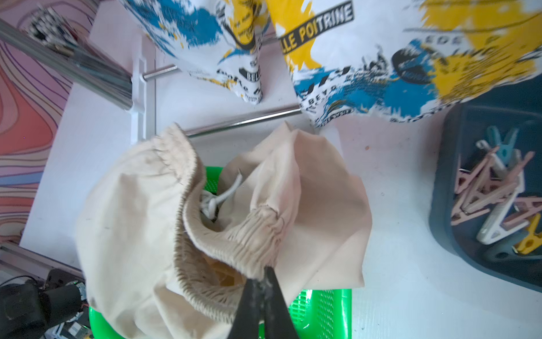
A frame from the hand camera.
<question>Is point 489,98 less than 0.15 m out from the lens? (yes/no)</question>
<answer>No</answer>
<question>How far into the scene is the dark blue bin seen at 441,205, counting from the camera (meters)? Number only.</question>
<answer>0.271</answer>
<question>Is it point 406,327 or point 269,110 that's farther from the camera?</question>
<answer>point 269,110</answer>
